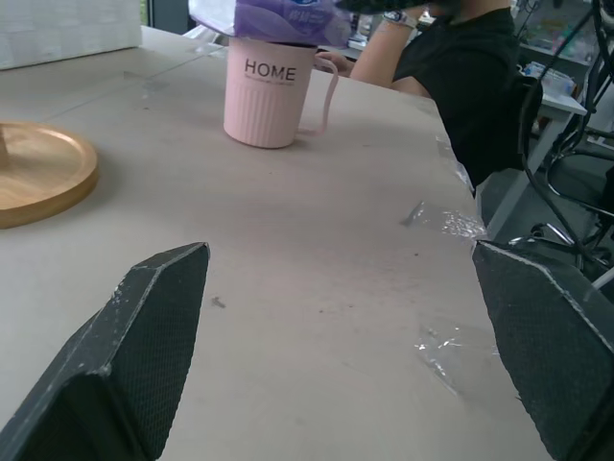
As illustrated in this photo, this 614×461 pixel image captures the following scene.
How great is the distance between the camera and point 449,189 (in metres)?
0.381

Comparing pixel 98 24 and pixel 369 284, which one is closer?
pixel 369 284

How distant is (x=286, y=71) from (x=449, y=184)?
200mm

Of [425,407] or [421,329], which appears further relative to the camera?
[421,329]

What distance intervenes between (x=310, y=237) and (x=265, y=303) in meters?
0.072

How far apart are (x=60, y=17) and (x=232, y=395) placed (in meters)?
0.505

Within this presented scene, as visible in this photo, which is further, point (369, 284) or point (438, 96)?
point (438, 96)

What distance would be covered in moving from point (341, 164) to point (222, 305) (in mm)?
218

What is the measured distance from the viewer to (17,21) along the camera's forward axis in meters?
0.405

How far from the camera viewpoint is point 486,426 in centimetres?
17.5

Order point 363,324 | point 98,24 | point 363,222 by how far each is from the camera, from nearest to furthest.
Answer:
point 363,324, point 363,222, point 98,24

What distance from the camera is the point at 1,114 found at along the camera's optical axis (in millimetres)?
321

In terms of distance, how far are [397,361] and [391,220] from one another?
138 millimetres

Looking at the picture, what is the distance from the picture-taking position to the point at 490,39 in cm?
78.8

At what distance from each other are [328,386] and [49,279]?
0.492ft

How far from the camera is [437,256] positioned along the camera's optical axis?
281 mm

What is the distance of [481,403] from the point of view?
18.6cm

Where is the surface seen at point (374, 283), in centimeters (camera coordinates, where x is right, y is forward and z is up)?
(4.3, 24.2, -3.3)

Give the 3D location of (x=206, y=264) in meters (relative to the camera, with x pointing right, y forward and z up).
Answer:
(-0.027, 0.100, -0.009)

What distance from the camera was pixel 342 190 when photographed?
13.12 inches

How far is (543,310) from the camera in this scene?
2.79 inches

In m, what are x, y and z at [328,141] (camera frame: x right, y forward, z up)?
(0.023, 0.417, 0.099)

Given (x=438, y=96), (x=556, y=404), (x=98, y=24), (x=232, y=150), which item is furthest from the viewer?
(x=438, y=96)
